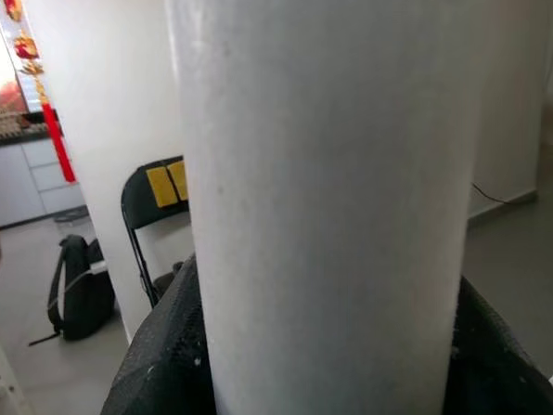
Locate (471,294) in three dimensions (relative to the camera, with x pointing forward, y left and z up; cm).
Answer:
(7.1, -3.7, -1.6)

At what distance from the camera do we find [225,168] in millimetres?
57

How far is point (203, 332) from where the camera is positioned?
64mm

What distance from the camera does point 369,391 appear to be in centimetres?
5.7

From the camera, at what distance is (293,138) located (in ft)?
0.169

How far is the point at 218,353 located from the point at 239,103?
0.125 ft

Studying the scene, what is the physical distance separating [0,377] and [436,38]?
1.245m

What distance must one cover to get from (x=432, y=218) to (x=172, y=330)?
0.045 m

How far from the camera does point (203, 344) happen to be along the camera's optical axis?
0.063 m

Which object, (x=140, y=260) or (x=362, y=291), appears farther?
(x=140, y=260)

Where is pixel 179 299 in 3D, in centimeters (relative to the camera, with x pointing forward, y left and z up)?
(6.9, 1.8, -1.7)

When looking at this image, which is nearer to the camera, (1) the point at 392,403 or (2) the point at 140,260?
(1) the point at 392,403

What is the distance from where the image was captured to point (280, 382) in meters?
0.056

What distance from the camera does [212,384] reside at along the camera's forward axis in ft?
0.205

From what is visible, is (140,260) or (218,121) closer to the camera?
(218,121)

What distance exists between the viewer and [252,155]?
54mm

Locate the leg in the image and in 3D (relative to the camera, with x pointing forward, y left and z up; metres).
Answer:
(330,194), at (0.053, -0.008, 0.002)
